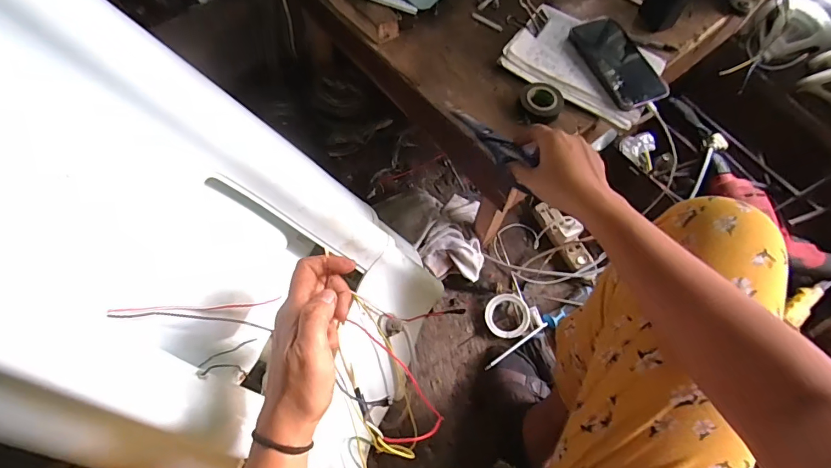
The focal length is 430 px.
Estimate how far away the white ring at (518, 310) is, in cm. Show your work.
Edges: (483, 315), (530, 315)
Physical span ≈ 8.7 cm
Span in pixels = 530 - 483 = 47 px
Distance from the camera = focal length × physical span / span in pixels = 430 × 8.7 / 47 = 79.6 cm
